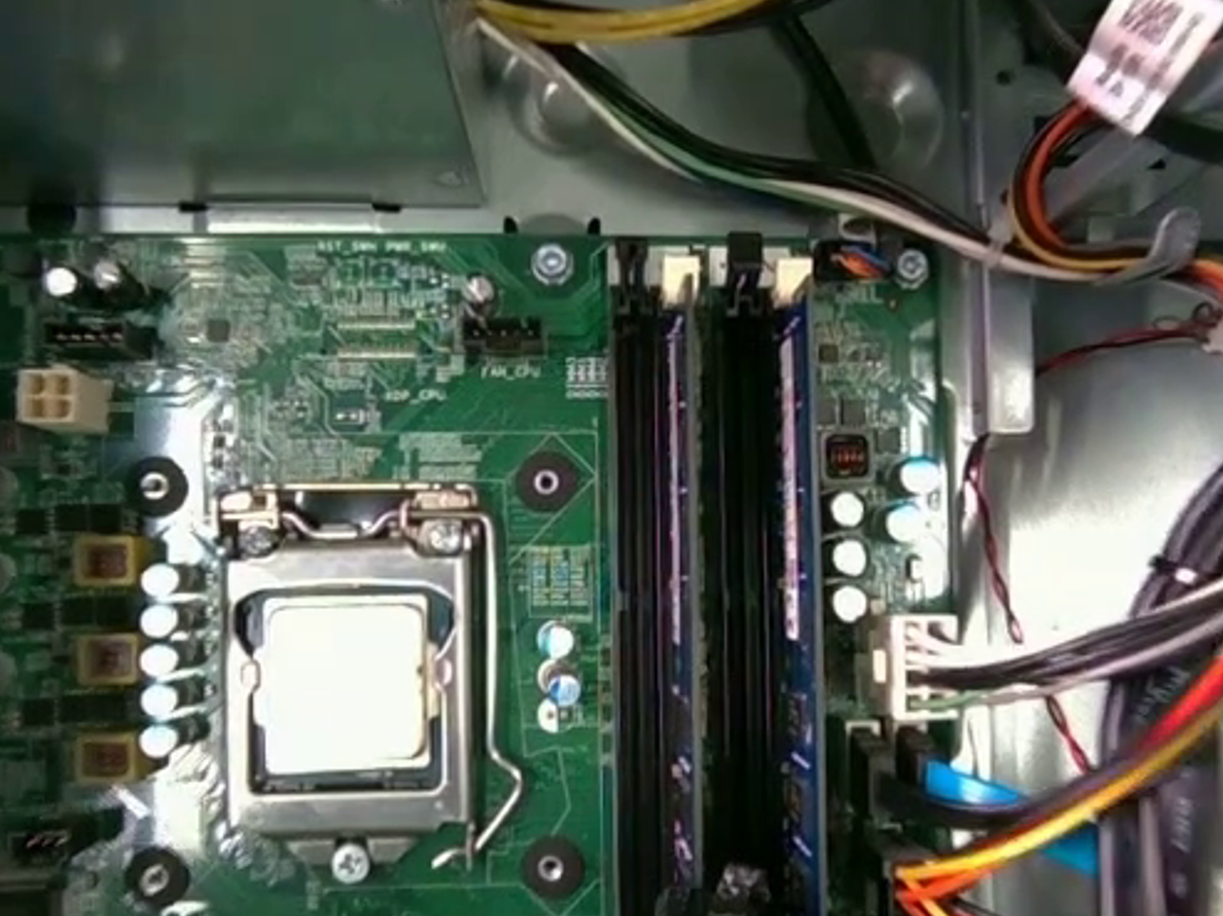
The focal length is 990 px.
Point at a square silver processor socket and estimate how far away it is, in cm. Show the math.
Pixel: (343, 656)
Opposite edges: (342, 594), (342, 773)
Apparent span = 773 - 594 = 179 px
Actual span ≈ 3.3 cm
Distance = focal length * actual span / apparent span = 990 * 3.3 / 179 = 18.3 cm
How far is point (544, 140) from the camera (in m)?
0.206
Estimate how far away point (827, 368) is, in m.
0.199
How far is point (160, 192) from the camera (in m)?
0.194
